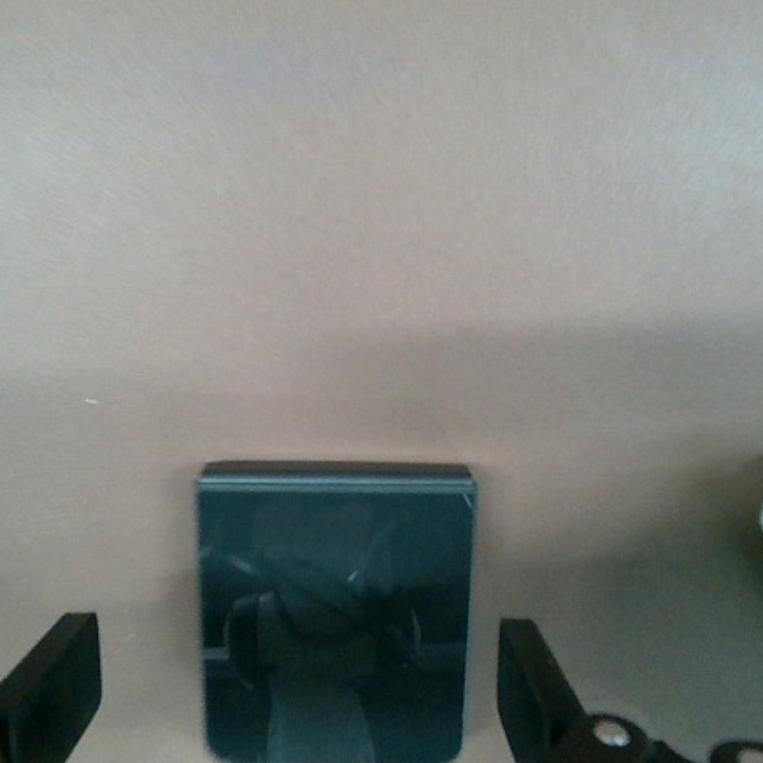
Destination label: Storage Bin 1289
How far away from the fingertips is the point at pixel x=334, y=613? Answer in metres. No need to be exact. Approximately 0.02m.
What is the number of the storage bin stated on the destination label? 1289
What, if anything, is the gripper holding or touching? The gripper does not appear to be holding anything, as its fingers are open with visible gaps beside the object between them.
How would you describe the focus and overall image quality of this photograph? Slightly soft and grainy
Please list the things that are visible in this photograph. Glossy dark rectangular object, black gripper fingers, beige surface, dark object at right edge
